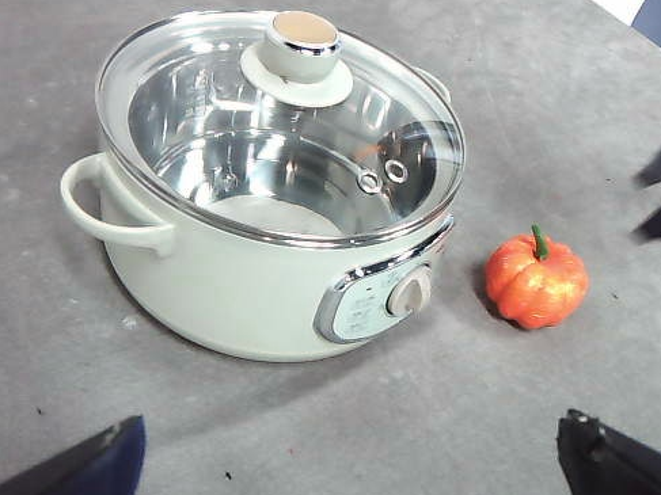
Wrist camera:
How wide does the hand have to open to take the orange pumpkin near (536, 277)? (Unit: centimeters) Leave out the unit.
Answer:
7.8
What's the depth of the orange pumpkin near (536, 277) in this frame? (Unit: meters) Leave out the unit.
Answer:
0.496
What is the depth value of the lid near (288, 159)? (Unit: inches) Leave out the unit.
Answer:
20.1
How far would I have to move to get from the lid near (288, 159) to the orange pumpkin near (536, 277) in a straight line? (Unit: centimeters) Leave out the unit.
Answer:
22.5
